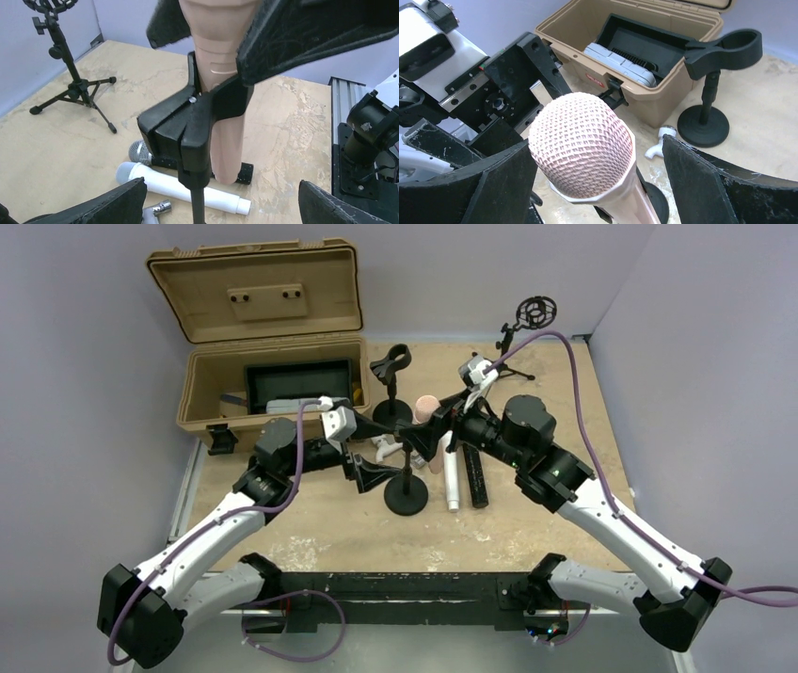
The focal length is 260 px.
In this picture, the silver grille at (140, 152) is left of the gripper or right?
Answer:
My answer: left.
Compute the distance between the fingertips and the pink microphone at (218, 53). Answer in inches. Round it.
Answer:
3 inches from the fingertips.
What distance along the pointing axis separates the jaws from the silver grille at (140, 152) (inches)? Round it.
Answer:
It's 8 inches.
